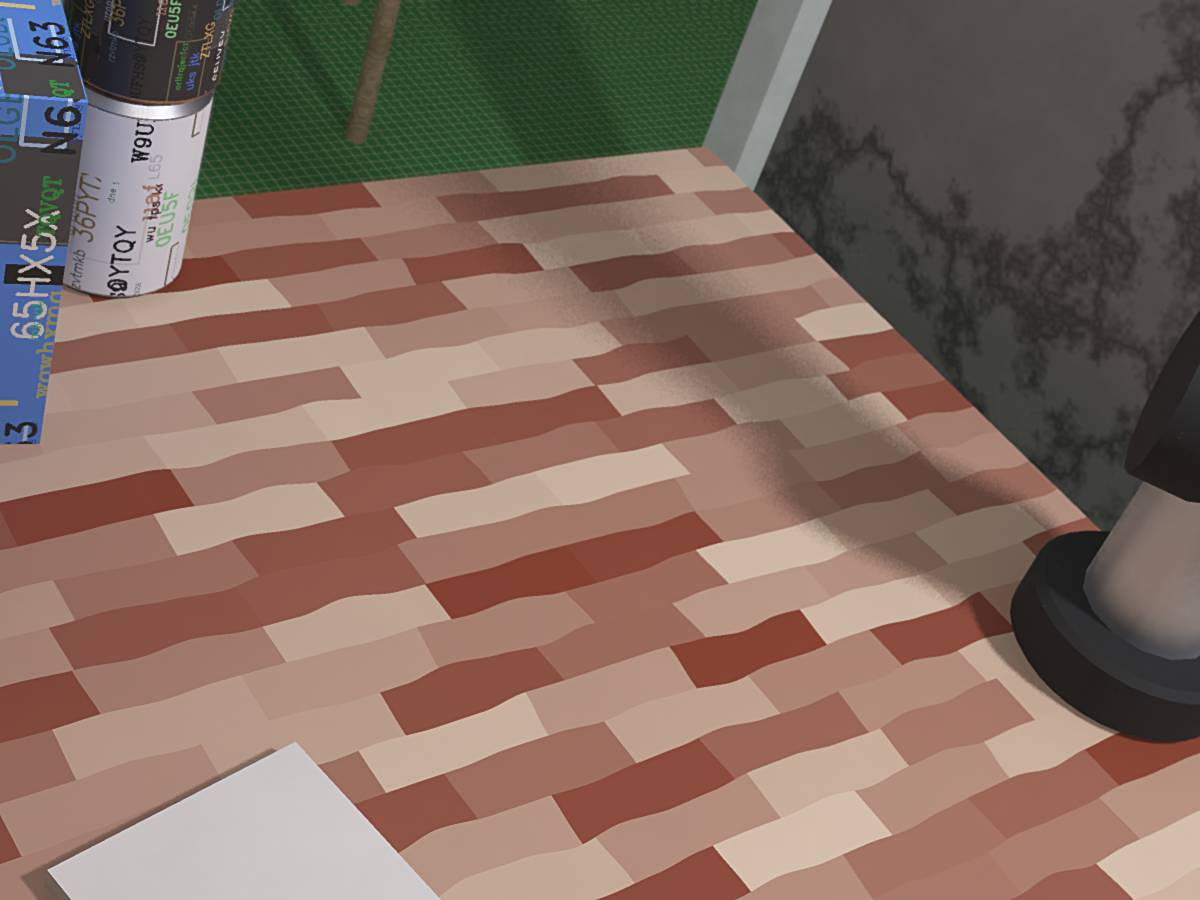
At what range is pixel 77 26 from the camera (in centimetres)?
81.2

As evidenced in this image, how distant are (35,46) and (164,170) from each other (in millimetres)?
142

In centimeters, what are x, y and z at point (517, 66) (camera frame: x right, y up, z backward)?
(-12.2, 56.6, -271.3)

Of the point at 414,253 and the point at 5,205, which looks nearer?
the point at 5,205

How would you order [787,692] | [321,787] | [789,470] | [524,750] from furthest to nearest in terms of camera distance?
[789,470], [787,692], [524,750], [321,787]

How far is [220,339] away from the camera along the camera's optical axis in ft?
2.944

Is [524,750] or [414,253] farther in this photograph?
[414,253]

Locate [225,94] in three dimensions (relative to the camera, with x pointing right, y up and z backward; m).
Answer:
(-0.492, 0.467, -2.416)

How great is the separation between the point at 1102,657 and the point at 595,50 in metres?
2.108

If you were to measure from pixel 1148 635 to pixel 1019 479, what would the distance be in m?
0.165

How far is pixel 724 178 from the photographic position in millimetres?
1168

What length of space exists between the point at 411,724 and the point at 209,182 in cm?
161.8

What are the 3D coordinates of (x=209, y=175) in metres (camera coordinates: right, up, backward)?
(-0.481, 0.338, -2.264)

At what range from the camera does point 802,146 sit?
1.230 m

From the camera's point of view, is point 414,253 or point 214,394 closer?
point 214,394

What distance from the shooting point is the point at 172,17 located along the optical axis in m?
0.801

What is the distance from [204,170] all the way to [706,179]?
125.2 centimetres

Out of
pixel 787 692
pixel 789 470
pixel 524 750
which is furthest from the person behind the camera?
pixel 789 470

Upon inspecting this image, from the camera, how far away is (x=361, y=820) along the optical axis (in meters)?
0.692

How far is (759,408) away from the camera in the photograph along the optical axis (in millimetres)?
989

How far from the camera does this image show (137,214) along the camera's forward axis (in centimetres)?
86.4

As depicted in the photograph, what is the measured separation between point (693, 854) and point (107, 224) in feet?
1.311

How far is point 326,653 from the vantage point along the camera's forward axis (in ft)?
2.504
